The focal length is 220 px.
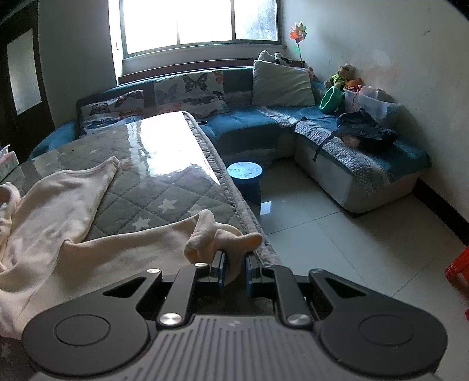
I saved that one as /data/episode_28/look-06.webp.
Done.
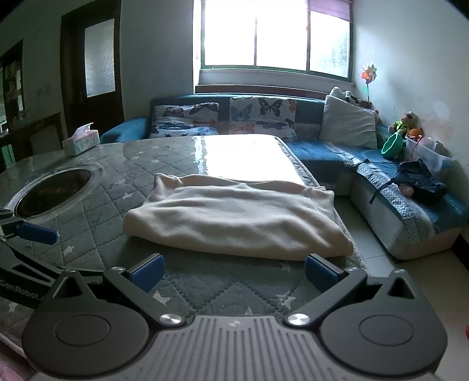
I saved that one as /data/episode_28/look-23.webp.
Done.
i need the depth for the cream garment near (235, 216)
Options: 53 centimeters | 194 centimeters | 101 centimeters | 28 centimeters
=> 28 centimeters
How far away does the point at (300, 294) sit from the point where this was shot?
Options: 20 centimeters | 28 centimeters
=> 20 centimeters
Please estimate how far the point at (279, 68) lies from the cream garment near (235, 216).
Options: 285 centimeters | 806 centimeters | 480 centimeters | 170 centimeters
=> 285 centimeters
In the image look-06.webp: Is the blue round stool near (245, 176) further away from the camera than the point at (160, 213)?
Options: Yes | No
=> Yes
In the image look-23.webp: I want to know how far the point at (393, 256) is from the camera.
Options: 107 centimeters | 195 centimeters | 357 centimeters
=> 107 centimeters
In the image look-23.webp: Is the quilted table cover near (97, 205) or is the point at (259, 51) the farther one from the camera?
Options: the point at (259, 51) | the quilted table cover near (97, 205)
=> the point at (259, 51)
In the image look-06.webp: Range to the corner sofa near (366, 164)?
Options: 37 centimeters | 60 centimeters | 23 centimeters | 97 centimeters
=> 97 centimeters
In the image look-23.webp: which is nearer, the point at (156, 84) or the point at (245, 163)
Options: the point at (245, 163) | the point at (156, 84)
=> the point at (245, 163)
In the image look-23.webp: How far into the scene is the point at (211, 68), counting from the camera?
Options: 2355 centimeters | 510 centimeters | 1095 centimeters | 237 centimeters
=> 237 centimeters
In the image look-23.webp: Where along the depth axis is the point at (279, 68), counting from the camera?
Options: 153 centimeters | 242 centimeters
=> 242 centimeters
